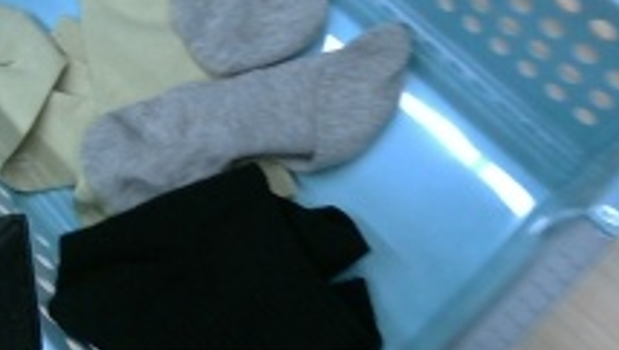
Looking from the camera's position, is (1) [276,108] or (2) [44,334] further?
(1) [276,108]

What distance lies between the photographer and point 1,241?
7.8cm

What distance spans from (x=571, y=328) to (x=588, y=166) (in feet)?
0.22

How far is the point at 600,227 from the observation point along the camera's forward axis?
0.18 metres

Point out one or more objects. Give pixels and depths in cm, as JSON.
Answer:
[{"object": "black sock", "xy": [215, 293], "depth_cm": 22.3}]

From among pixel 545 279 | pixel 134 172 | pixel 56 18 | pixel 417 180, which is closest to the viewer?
pixel 545 279

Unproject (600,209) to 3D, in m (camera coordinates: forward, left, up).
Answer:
(0.185, -0.084, -0.010)

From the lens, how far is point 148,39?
29.6 cm

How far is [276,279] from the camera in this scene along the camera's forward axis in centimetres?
22.8

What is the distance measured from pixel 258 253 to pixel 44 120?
0.427 feet

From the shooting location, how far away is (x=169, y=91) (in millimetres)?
281

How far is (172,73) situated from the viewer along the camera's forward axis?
0.950ft

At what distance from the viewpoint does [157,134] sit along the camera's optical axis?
27.0 centimetres

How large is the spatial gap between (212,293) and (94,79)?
129 millimetres

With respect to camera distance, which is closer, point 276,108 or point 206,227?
point 206,227

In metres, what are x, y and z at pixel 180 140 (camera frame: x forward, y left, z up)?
(0.264, 0.055, 0.015)

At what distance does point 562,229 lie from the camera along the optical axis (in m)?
0.19

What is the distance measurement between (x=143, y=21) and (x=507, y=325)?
0.22 metres
